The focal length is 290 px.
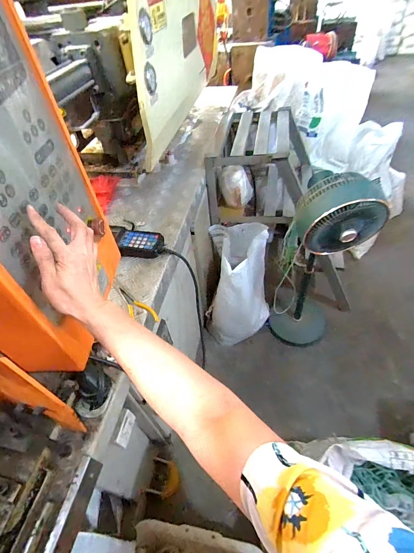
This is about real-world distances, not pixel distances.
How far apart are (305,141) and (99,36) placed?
3.573 feet

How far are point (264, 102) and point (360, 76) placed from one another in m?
0.430

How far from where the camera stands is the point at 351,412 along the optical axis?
1.268 metres

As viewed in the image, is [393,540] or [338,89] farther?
[338,89]

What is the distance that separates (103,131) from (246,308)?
3.039 feet

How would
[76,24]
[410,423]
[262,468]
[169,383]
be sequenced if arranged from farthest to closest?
[410,423] > [76,24] > [169,383] > [262,468]

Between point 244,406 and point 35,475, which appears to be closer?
point 244,406

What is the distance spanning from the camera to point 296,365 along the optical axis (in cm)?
144.7

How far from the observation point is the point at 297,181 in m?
1.159

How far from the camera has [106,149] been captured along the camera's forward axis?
1.053m

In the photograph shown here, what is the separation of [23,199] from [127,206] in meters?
0.704

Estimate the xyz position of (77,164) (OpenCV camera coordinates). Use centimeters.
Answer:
(-22.5, -19.5, 50.6)

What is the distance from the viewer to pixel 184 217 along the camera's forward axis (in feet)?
3.334

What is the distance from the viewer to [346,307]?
1536 mm

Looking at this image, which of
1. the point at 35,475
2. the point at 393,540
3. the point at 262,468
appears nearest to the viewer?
the point at 393,540

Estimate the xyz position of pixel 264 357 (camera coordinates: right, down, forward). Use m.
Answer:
(0.299, 0.424, 1.524)

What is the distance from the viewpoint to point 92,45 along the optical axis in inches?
32.59

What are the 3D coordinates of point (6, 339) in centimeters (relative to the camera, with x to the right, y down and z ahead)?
(-27.8, 8.7, 40.5)

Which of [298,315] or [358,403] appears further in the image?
[298,315]

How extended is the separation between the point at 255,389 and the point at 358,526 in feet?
4.405

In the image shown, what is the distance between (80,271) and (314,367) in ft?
4.322

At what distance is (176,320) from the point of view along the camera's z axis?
1.047 metres

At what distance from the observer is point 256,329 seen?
1.508 metres
